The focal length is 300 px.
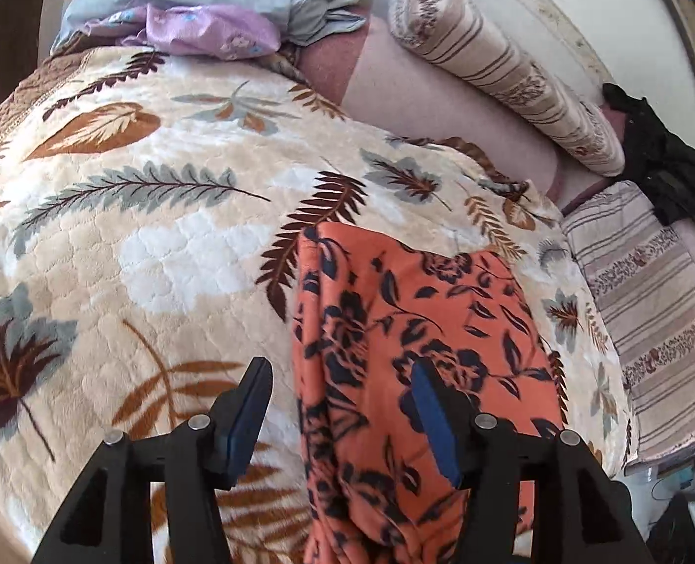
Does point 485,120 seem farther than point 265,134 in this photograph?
Yes

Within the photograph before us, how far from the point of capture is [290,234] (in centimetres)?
26.7

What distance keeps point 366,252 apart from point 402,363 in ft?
0.270

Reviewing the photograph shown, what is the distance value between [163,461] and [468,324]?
22.1 cm

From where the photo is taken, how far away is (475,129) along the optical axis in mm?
559

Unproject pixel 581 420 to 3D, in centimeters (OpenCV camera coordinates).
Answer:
(35.4, 20.6, 31.8)

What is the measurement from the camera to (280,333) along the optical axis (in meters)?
0.211

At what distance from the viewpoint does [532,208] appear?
2.127 feet

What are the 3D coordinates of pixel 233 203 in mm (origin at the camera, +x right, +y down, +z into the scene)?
(-102, -71, 254)

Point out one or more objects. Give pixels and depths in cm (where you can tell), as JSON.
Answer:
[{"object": "lilac cloth", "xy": [212, 30]}, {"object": "striped bolster", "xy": [498, 69], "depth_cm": 40.7}, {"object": "leaf-print blanket", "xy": [108, 252], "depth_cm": 17.2}, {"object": "orange floral garment", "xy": [419, 340], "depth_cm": 20.1}]

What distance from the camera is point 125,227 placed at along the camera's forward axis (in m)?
0.190

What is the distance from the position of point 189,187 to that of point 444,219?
33.1cm

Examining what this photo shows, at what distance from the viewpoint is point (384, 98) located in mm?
500

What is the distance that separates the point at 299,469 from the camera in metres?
0.159

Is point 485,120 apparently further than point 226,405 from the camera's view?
Yes

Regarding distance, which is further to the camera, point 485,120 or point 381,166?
point 485,120

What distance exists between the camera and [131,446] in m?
0.059

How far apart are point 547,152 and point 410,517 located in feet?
2.821
